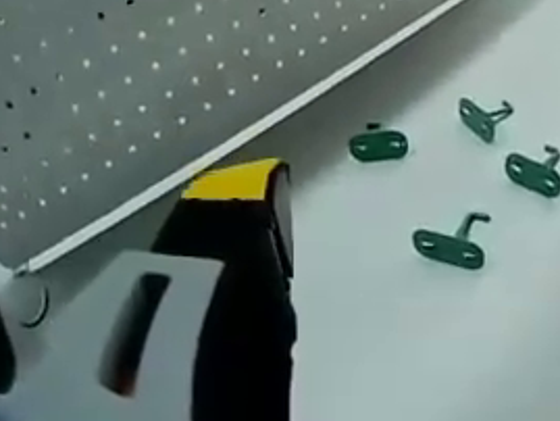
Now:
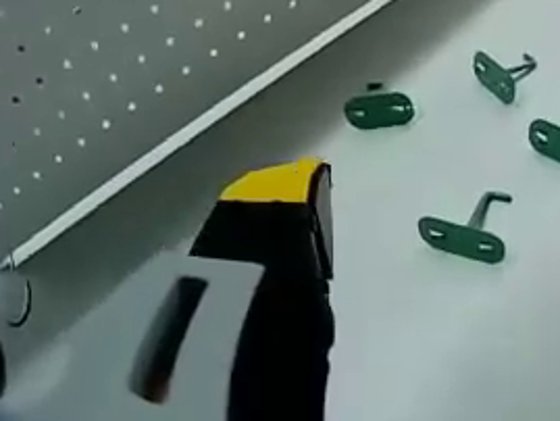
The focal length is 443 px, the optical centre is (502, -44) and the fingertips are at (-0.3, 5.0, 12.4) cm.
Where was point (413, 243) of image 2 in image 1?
[407, 253]
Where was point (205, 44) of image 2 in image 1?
[223, 85]
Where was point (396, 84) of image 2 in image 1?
[392, 124]
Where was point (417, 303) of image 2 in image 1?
[411, 301]
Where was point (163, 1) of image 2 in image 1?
[176, 52]
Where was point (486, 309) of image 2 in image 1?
[470, 310]
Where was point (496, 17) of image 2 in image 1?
[479, 69]
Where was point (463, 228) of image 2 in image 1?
[450, 238]
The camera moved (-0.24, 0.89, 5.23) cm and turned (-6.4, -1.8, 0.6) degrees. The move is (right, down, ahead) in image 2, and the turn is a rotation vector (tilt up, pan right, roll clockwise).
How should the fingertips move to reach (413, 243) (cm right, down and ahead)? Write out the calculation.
Same point in image 1: (407, 253)
Lens distortion: too large to triangulate
Depth by eye ≈ 19.0 cm
Right of the camera ≈ -4.6 cm
Down from the camera ≈ 14.8 cm
From the fingertips = (right, down, depth) - fingertips = (-4.6, 14.8, 19.0) - (-0.3, 5.0, 12.4) = (-4.3, 9.8, 6.6) cm
Would closing now pinch that exact spot? no
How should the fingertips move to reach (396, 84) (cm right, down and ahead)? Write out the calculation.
Same point in image 1: (392, 124)
Lens distortion: too large to triangulate
Depth by eye ≈ 30.2 cm
Right of the camera ≈ -7.6 cm
Down from the camera ≈ 9.2 cm
From the fingertips = (right, down, depth) - fingertips = (-7.6, 9.2, 30.2) - (-0.3, 5.0, 12.4) = (-7.3, 4.2, 17.8) cm
Would closing now pinch that exact spot? no
